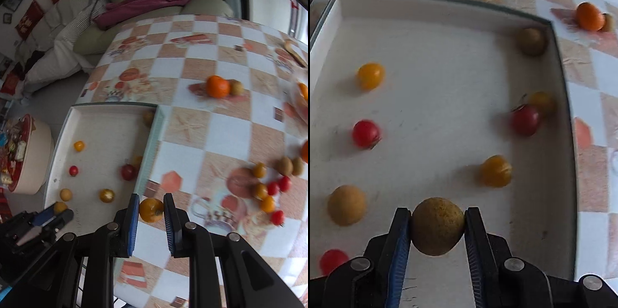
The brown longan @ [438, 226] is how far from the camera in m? The depth is 0.106 meters.
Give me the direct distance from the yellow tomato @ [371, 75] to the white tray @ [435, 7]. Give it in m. About 0.094 meters.
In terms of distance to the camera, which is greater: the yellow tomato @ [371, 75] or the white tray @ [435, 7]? Probably the white tray.
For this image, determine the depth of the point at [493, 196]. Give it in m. I'd estimate 0.187 meters.
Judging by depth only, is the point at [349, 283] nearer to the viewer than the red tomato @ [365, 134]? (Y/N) Y.
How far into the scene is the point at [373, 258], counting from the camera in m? Maybe 0.084 meters.
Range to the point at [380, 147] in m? Depth: 0.181 meters.
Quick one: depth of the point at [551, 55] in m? That's 0.217 meters.
